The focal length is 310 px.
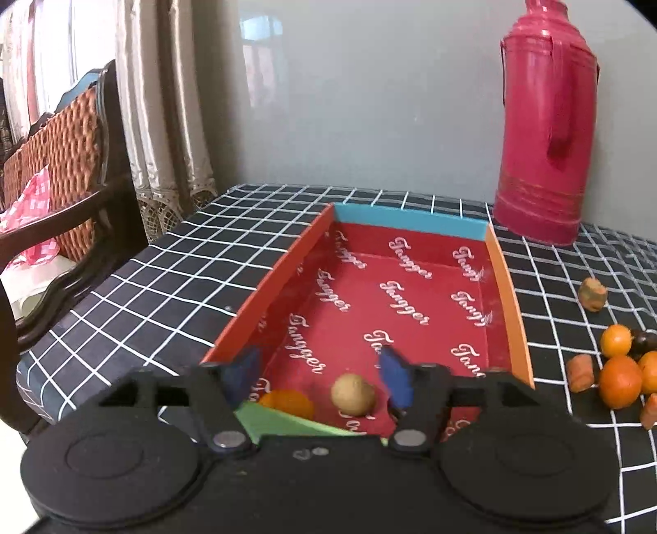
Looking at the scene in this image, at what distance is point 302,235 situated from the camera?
0.252m

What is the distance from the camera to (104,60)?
0.660 meters

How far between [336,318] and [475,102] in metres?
0.425

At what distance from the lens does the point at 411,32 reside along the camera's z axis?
365mm

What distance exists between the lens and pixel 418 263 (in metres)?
0.310

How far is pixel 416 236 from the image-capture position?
30.0 cm

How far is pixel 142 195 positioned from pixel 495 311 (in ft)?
2.119

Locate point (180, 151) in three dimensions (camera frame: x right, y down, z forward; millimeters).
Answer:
(-288, -261, 537)

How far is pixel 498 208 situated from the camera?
0.393 m

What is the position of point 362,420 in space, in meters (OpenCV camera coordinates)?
(0.024, 0.086, 0.170)

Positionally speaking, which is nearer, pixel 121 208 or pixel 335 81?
pixel 335 81

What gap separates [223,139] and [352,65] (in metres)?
0.323

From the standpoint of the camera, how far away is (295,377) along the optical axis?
0.203 meters

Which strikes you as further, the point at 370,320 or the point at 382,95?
the point at 382,95

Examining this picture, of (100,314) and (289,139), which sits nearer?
(100,314)

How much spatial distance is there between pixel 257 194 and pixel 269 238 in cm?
19.1

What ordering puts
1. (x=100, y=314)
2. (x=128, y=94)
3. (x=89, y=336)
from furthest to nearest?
(x=128, y=94), (x=100, y=314), (x=89, y=336)

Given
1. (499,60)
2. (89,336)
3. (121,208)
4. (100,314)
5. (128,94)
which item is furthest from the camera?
(121,208)

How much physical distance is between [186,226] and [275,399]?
0.368 metres

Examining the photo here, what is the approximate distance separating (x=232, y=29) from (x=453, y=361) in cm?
68.3

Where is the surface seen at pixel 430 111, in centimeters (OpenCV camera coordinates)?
(18.2, -28.0, 43.3)

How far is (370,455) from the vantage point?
0.055 metres

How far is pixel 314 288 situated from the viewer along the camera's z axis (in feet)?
0.927
